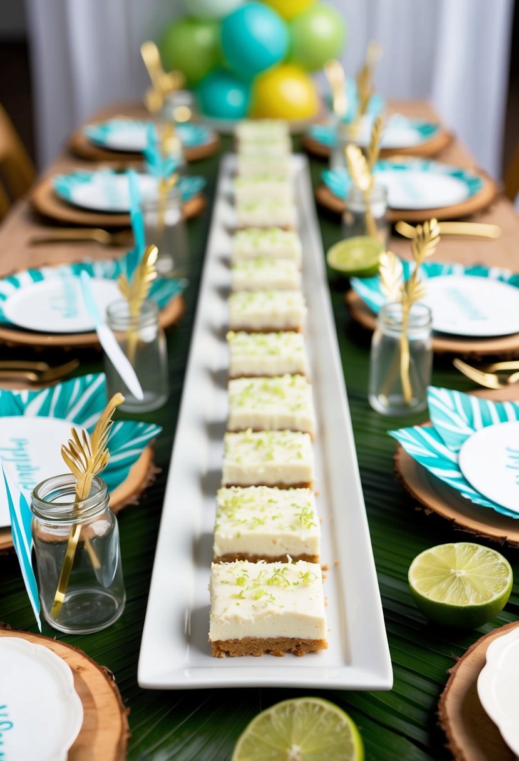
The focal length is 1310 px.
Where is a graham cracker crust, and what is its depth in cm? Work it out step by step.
Pixel: (265, 646)
Opposite edges: (211, 648), (327, 644)
Size in pixels = √((327 − 211)² + (648 − 644)²) = 116 px
Actual size ≈ 6.8 cm
Depth = focal length × actual size / size in pixels = 1310 × 6.8 / 116 = 76.8 cm
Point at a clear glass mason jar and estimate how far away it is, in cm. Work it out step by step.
Pixel: (84, 551)
Opposite edges: (63, 475), (91, 631)
Size in pixels = √((91 − 63)² + (631 − 475)²) = 158 px
Actual size ≈ 9.7 cm
Depth = focal length × actual size / size in pixels = 1310 × 9.7 / 158 = 80.4 cm
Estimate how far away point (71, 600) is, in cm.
81.3
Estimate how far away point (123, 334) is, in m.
1.039
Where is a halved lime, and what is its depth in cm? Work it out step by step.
Pixel: (461, 584)
Opposite edges: (409, 581), (511, 585)
Size in pixels = √((511 − 409)² + (585 − 581)²) = 102 px
Actual size ≈ 6.2 cm
Depth = focal length × actual size / size in pixels = 1310 × 6.2 / 102 = 79.6 cm
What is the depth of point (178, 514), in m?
0.895
